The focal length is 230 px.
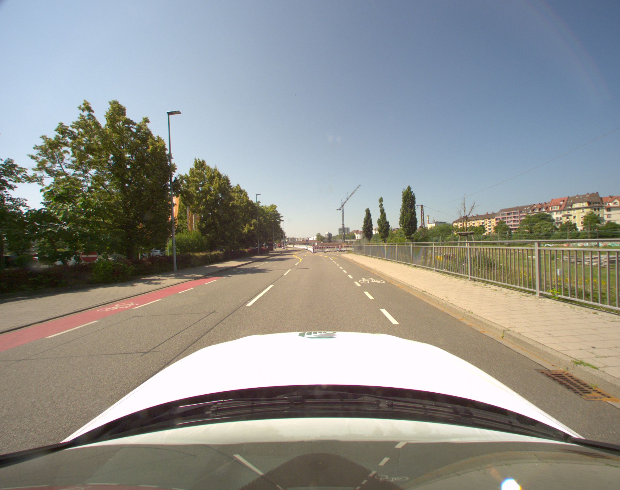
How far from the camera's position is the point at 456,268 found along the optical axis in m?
10.2

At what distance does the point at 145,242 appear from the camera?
48.0 ft

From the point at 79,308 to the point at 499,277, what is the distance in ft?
39.7

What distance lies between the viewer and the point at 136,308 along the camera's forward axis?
20.9ft

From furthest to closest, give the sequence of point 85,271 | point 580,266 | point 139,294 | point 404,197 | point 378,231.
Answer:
point 378,231 → point 404,197 → point 85,271 → point 139,294 → point 580,266

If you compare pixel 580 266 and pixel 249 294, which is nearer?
pixel 580 266

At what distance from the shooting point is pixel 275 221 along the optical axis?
67.2m

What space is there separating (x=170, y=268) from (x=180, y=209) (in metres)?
12.2

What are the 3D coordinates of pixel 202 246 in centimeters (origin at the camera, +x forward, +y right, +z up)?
(2203, -1063, -25)

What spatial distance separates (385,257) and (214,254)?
15.2m

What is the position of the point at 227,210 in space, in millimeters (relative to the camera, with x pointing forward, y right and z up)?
(25960, -9730, 3679)

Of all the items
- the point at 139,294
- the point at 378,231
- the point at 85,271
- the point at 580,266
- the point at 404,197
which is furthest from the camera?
the point at 378,231

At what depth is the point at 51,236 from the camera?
956 centimetres

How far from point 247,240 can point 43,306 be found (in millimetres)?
30409

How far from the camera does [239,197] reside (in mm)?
38456

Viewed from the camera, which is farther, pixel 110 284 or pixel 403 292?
pixel 110 284

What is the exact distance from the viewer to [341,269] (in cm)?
1407

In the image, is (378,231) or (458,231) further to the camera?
(378,231)

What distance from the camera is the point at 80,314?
6.04 meters

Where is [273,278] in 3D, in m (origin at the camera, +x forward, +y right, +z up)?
(11.15, -1.97, -1.63)

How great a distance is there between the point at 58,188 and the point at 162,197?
4923 millimetres

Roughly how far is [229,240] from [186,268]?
10290 mm

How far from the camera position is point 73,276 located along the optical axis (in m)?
9.86
